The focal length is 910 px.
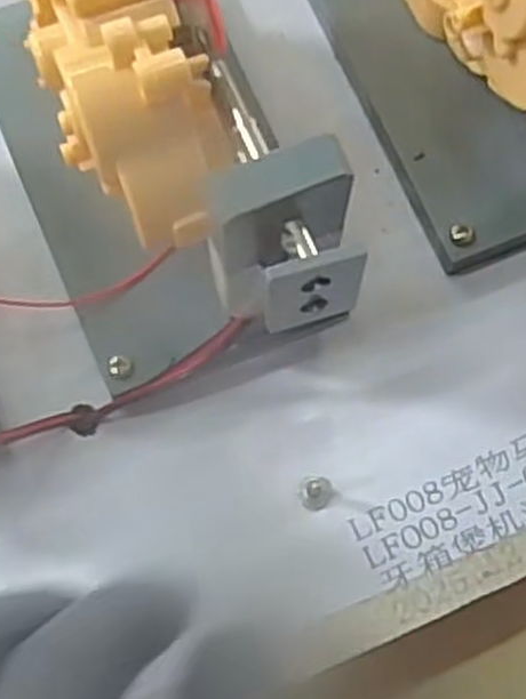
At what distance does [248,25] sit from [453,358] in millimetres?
118

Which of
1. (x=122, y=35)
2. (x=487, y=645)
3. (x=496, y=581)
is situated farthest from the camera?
(x=487, y=645)

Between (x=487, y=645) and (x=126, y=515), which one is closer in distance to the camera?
(x=126, y=515)

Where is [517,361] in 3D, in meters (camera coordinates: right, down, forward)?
(0.071, 0.004, 0.249)

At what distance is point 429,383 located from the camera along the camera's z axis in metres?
0.247

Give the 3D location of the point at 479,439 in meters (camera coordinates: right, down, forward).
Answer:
(0.059, 0.025, 0.244)

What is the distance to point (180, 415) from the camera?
9.64 inches

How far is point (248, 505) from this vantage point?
9.34 inches

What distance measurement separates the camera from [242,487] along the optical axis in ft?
0.783

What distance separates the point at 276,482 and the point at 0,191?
0.116 metres

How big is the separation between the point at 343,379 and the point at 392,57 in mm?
101

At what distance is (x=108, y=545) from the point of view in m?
0.235

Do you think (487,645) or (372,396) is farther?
(487,645)

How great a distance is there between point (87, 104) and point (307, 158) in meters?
0.046

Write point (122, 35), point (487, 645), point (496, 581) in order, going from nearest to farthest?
point (122, 35) < point (496, 581) < point (487, 645)

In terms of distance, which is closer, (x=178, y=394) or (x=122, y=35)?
(x=122, y=35)

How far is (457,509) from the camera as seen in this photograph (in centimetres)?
23.8

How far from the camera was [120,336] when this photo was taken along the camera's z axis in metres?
0.243

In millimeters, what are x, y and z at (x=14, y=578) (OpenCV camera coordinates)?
(-63, 59, 232)

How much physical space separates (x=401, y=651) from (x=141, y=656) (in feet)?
0.450

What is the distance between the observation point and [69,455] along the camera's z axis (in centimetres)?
24.2

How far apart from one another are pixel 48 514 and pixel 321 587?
0.241ft

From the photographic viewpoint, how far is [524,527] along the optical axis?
23.6 centimetres
